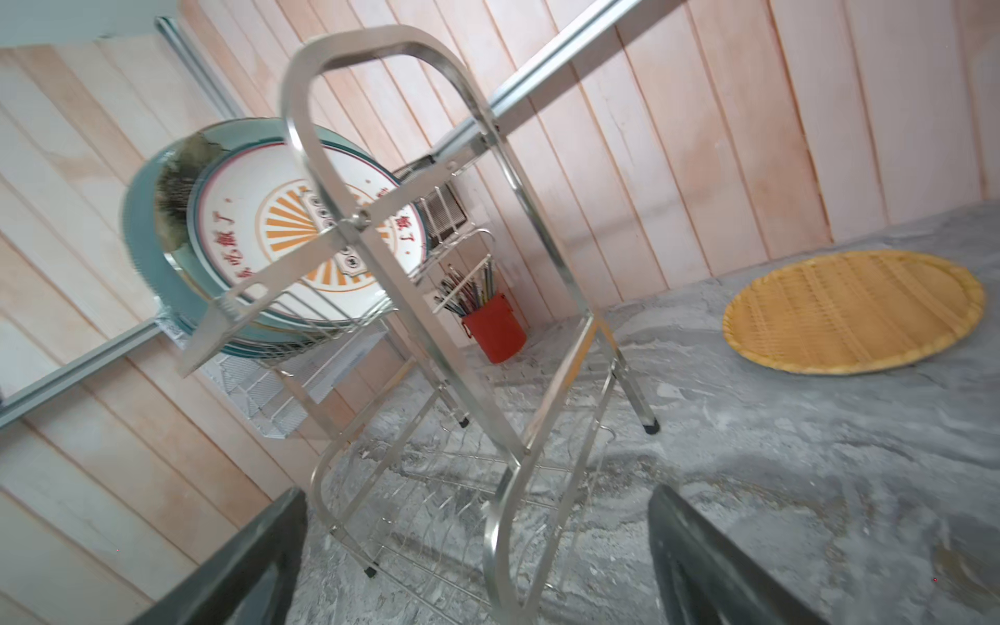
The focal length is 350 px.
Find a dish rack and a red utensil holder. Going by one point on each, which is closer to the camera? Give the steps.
Dish rack: pixel (453, 491), depth ≈ 48.4 cm
Red utensil holder: pixel (491, 324), depth ≈ 67.2 cm
Depths: 48.4 < 67.2
Closer to the camera: dish rack
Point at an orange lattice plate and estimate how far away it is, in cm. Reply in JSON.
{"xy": [845, 313], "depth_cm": 34.8}
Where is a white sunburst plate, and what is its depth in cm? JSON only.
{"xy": [254, 198], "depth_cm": 28.8}
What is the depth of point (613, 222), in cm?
58.7
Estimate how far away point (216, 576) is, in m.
0.060
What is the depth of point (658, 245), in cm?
56.7
